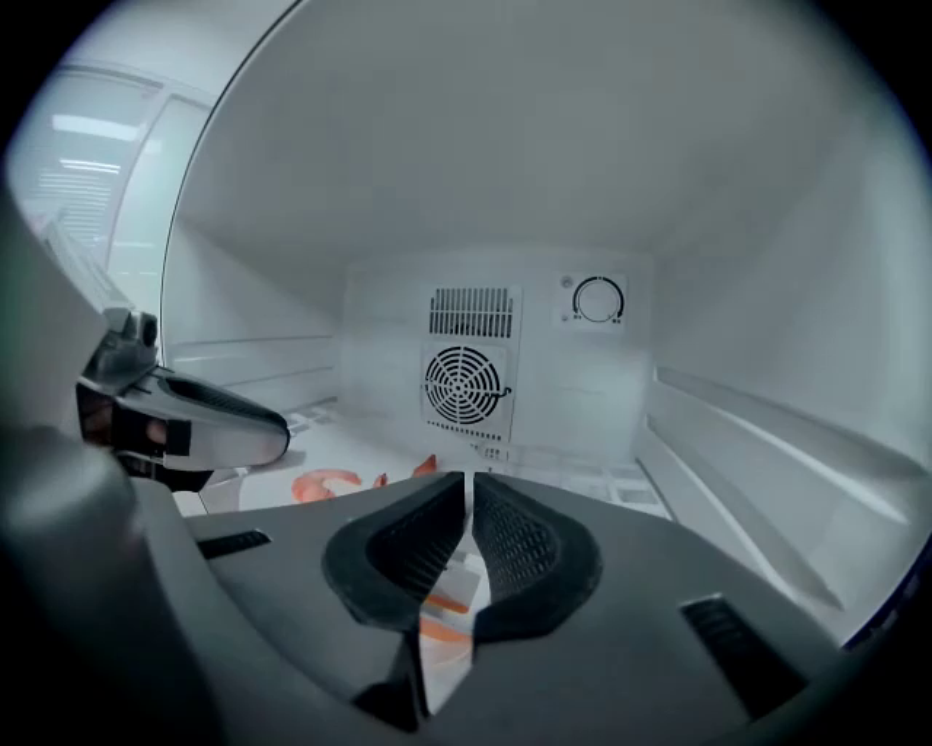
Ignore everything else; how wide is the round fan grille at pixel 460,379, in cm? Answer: 7.9
